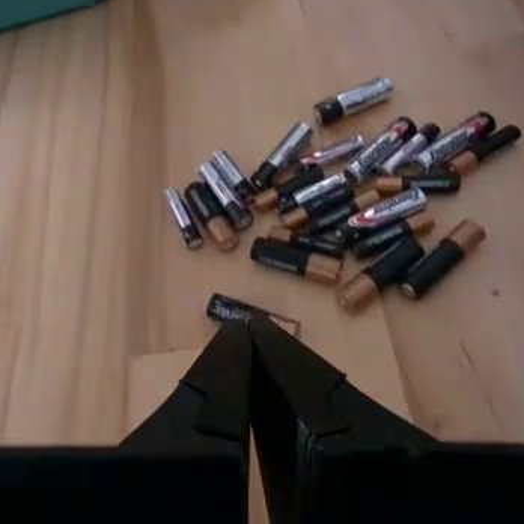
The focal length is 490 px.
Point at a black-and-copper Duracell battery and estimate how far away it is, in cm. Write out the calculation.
Position in the image: (467, 235)
Edges: (404, 294), (479, 224)
Size in the image = √((479 − 404)² + (294 − 224)²) = 103 px
Real size ≈ 5.3 cm
Depth = focal length × real size ÷ size in the image = 490 × 5.3 ÷ 103 = 25.2 cm
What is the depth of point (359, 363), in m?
0.23
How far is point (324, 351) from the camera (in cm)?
24.1
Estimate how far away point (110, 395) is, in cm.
25.8
